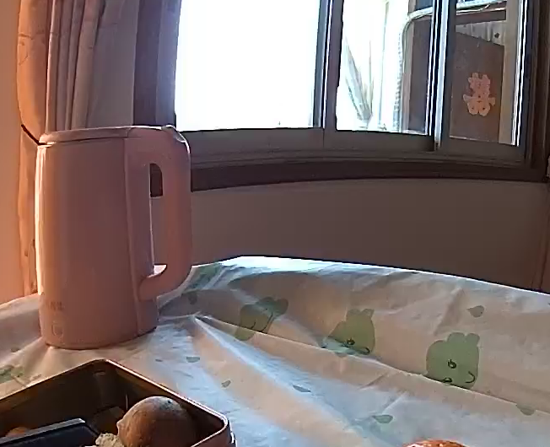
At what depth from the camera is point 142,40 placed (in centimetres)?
121.7

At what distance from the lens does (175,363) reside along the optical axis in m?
0.433

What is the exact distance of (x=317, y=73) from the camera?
159.6 centimetres

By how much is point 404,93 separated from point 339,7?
0.454m

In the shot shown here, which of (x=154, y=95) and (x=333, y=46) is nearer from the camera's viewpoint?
(x=154, y=95)

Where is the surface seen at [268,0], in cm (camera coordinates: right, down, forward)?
(-6.1, -68.8, 149.4)

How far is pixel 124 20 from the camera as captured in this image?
3.704 ft

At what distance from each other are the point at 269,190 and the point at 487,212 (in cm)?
98.9

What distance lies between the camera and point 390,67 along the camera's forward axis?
1.791 m

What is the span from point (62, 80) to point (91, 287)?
0.712 m

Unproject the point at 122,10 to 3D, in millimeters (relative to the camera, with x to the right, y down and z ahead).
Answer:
(-372, -506, 1099)

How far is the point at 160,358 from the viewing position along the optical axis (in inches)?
17.38

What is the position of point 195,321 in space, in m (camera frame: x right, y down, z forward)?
(-0.080, 0.093, 0.505)

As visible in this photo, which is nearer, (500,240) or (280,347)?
(280,347)

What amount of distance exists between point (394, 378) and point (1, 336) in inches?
17.11

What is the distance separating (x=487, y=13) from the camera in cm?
204.9

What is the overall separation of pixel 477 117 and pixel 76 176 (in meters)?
1.930

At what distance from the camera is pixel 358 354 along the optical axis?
39.8 cm

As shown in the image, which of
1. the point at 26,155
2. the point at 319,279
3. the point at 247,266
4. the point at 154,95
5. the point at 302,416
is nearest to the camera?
the point at 302,416

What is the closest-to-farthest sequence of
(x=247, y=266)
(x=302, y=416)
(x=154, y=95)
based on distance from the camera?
(x=302, y=416) → (x=247, y=266) → (x=154, y=95)

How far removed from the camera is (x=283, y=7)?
4.997ft

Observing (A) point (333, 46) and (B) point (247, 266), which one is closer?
(B) point (247, 266)

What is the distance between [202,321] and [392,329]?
19.5 cm
